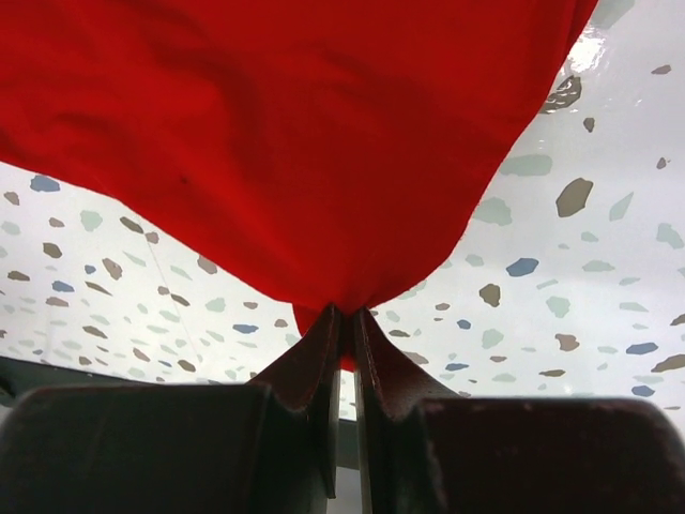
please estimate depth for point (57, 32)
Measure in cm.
16.2 cm
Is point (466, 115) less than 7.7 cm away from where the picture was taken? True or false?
false
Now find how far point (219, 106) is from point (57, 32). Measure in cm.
6.7 cm
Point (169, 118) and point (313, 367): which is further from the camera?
point (169, 118)
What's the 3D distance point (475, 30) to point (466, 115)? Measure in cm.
2.8 cm
